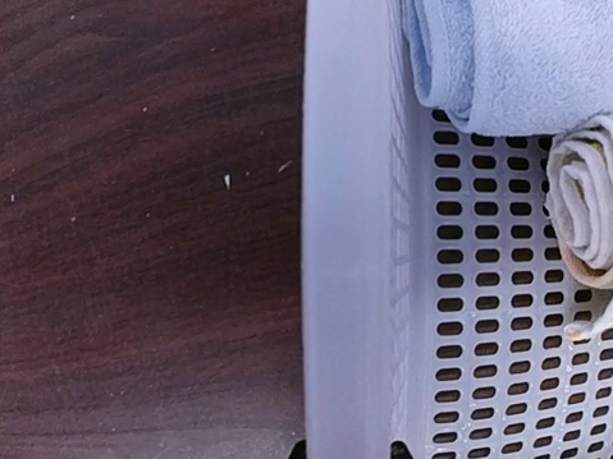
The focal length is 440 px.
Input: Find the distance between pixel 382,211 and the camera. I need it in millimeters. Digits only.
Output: 65
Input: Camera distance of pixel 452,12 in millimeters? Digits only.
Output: 111
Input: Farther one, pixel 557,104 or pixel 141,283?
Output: pixel 141,283
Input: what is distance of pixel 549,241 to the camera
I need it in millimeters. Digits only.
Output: 157
